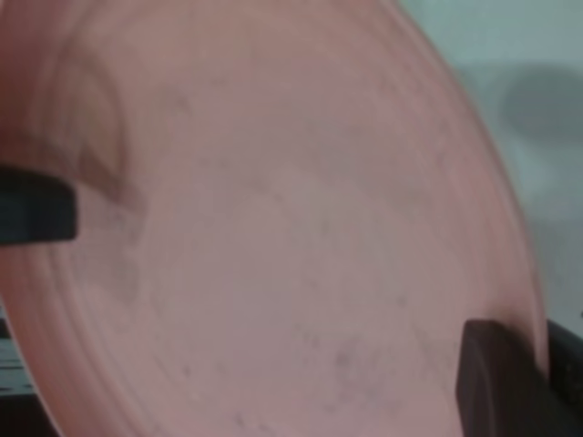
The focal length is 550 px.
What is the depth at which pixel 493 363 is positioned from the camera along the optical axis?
0.10 metres

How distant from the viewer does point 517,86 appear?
0.21 meters

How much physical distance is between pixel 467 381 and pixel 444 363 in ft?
0.08

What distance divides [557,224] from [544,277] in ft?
0.06

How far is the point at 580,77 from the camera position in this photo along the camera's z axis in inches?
7.76

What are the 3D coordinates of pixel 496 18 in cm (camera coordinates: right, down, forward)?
(8.5, -8.3, 22.6)

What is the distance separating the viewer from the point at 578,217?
19.1 cm

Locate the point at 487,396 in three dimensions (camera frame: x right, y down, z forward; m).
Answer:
(0.034, 0.029, 0.095)

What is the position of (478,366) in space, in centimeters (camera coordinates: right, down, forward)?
(3.6, 2.7, 10.5)

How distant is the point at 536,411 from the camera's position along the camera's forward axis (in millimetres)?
89

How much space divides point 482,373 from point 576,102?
136 millimetres

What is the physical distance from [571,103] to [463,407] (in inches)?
5.23

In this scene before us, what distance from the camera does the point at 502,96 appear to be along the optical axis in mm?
219

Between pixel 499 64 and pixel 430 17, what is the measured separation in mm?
46

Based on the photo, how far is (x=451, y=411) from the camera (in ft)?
0.44

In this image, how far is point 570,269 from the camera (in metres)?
0.19

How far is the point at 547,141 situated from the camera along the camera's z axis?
0.20 metres

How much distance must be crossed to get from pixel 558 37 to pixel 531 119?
0.03 meters
